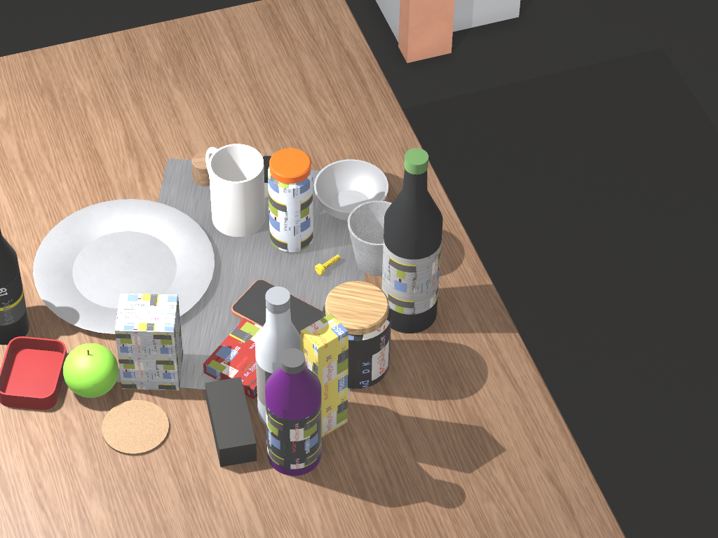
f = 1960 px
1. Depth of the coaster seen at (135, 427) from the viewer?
2.53 meters.
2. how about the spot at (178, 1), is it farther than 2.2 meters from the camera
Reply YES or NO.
YES.
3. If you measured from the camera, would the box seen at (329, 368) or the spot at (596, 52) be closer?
The box seen at (329, 368).
